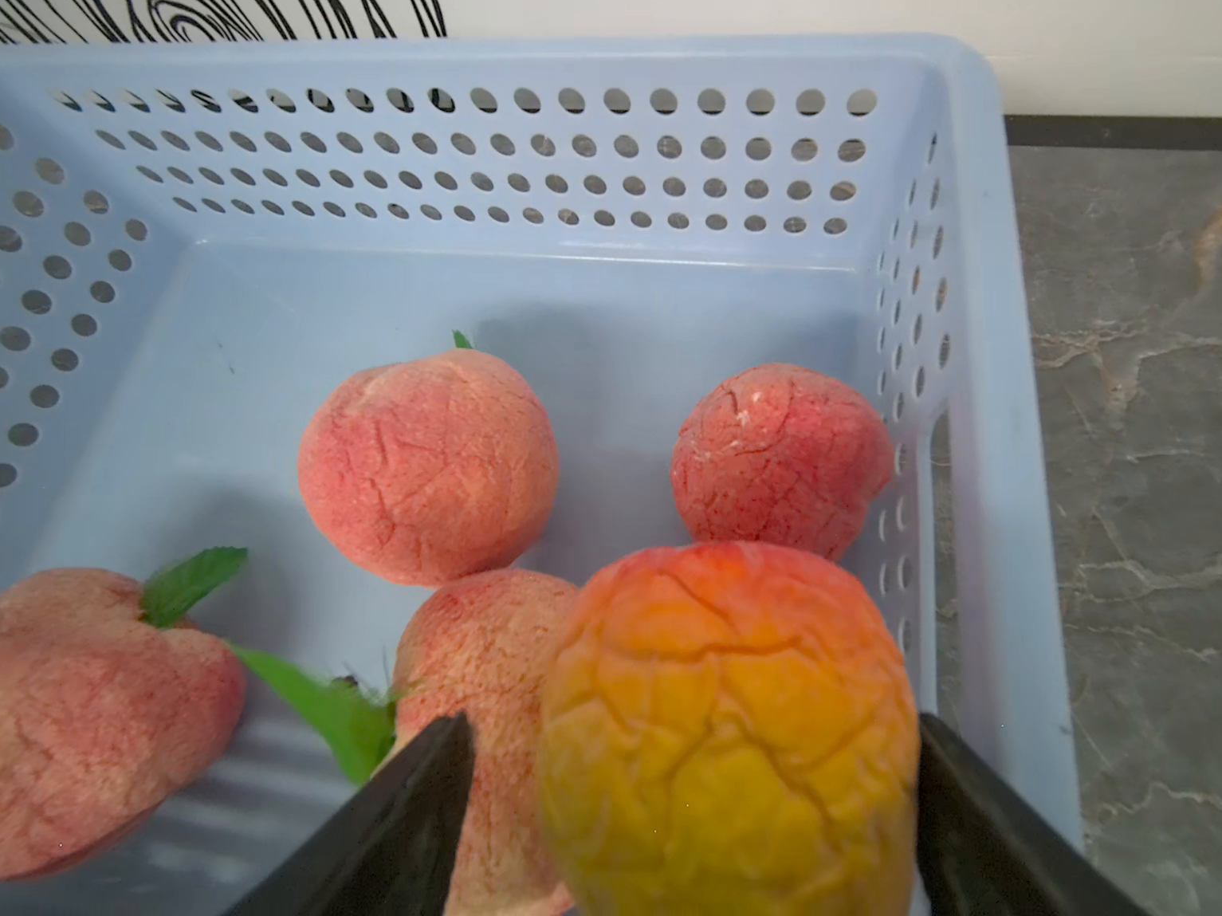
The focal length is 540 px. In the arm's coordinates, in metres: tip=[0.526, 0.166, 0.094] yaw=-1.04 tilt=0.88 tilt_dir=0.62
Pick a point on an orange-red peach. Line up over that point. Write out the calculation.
Orange-red peach: at (732, 729)
Spot straight below the gripper: (688, 739)
Gap right in the picture ≈ 0.009 m
Gap up in the picture ≈ 0.003 m
Picture right, in the arm's axes = (cos(yaw), sin(yaw)) = (cos(-1.04), sin(-1.04)) = (0.506, -0.862)
Picture up, in the arm's axes = (-sin(yaw), cos(yaw)) = (0.862, 0.506)
Move = gap right * picture right + gap up * picture up = 0.009 * (0.506, -0.862) + 0.003 * (0.862, 0.506) = (0.007, -0.006) m
New position = tip + move = (0.526, 0.166) + (0.007, -0.006) = (0.533, 0.160) m
Length of the move = sqrt(0.007^2 + (-0.006)^2) = 0.009 m
Lined up already (within 0.02 m)? 0.009 < 0.02, so yes
